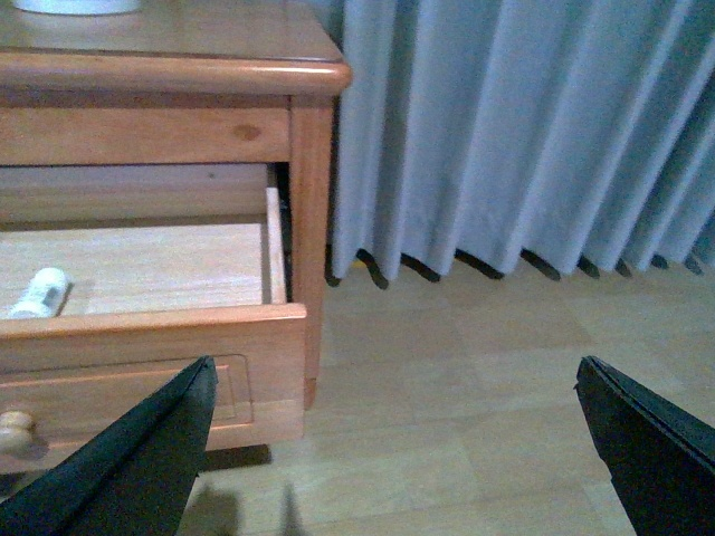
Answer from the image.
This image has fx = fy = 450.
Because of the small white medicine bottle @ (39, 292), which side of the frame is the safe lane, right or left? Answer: Right
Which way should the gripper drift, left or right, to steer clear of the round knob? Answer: Right
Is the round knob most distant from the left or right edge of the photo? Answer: Right
